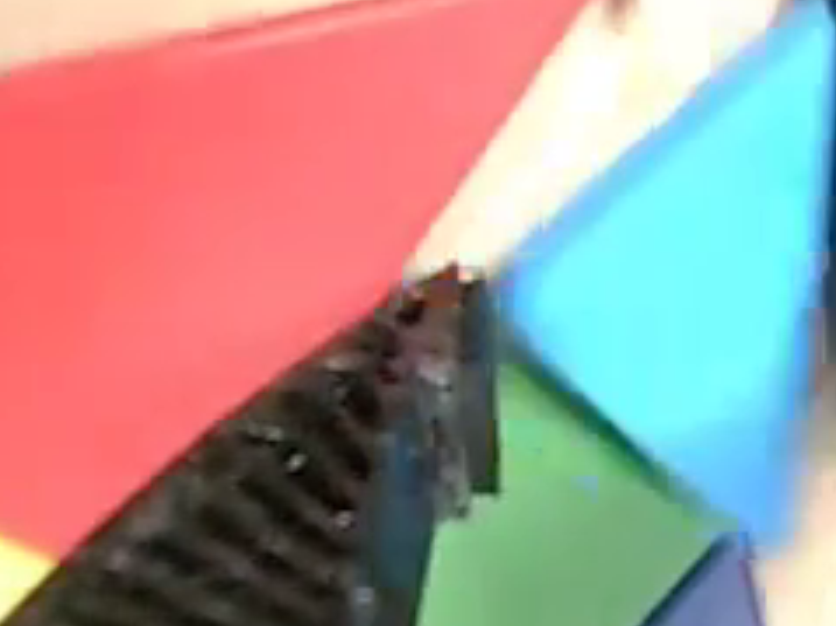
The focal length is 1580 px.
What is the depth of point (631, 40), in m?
0.132
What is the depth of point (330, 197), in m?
0.134
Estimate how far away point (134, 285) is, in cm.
13.5
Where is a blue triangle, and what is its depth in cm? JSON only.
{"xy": [690, 225], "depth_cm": 13.5}
